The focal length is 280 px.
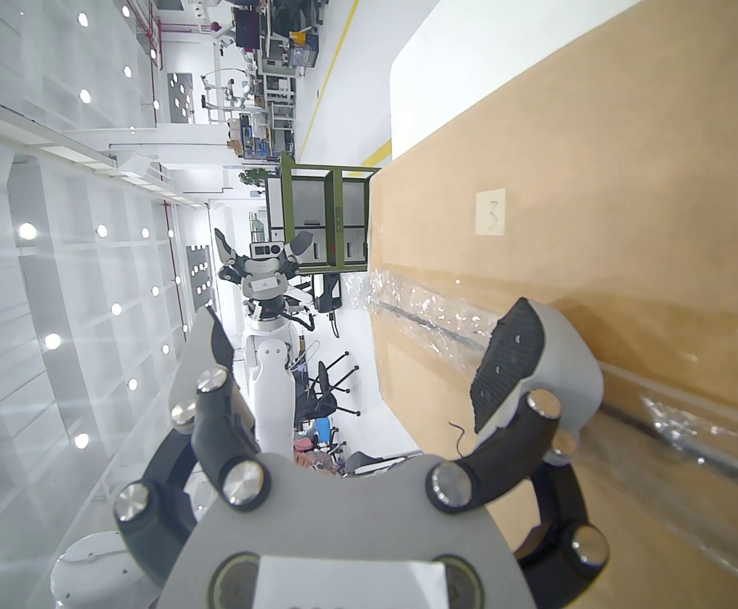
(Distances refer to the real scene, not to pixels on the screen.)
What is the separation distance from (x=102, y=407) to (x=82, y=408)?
332mm

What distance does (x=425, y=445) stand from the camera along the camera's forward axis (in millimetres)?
214

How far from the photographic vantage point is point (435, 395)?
0.627 ft

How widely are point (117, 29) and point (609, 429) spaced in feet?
25.525

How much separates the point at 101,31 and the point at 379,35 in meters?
5.497

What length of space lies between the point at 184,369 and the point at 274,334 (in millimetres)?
401

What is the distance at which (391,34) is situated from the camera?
69.35 inches

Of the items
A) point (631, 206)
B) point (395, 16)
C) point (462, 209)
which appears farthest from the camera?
point (395, 16)

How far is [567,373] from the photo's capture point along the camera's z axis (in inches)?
2.73

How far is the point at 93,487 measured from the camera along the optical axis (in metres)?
3.667

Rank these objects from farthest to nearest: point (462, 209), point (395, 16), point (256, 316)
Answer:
point (395, 16), point (256, 316), point (462, 209)

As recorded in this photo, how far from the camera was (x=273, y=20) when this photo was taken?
3.130 meters

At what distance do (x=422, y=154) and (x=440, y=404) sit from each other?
6.41 inches

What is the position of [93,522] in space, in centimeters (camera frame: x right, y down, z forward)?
(-366.2, 317.1, 333.6)

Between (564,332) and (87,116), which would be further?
(87,116)

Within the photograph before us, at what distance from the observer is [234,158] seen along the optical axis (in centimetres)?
515.4

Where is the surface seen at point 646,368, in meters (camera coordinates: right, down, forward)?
(0.081, 0.021, 0.071)

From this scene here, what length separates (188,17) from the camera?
465.3 centimetres

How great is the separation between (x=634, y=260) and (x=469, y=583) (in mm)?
87

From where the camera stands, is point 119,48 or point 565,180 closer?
point 565,180

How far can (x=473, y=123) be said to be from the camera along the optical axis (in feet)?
0.403

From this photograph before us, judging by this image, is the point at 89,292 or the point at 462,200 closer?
the point at 462,200

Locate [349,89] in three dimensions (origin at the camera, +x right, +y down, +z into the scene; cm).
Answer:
(-10.0, -195.6, 256.8)
